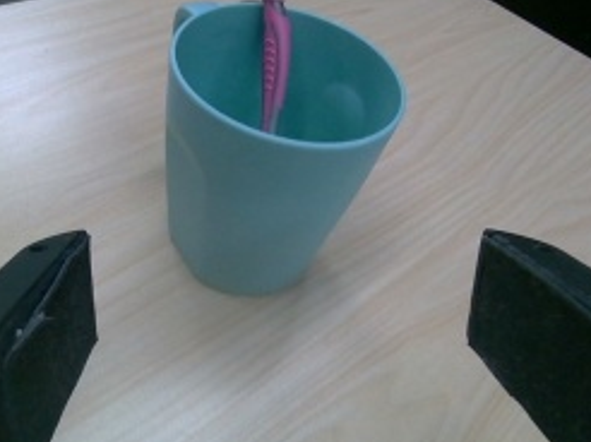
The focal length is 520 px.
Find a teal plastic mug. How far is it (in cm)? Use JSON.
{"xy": [277, 157], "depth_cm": 16.5}
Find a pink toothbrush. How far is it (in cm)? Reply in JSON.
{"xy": [275, 49], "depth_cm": 21.2}
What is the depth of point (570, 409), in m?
0.072
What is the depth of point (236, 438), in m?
0.201
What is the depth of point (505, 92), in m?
0.400
